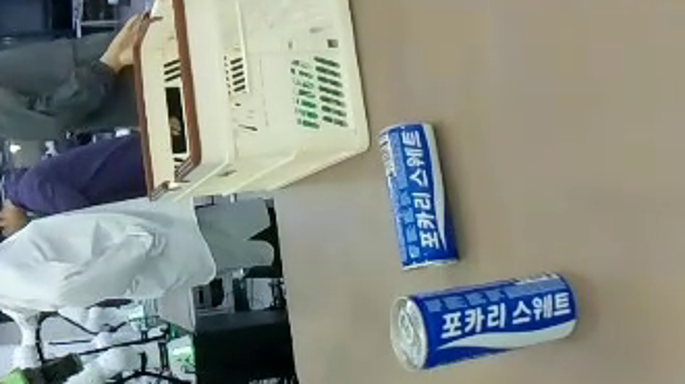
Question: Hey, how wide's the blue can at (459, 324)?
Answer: 49 mm

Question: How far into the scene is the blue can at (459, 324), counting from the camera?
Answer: 496 mm

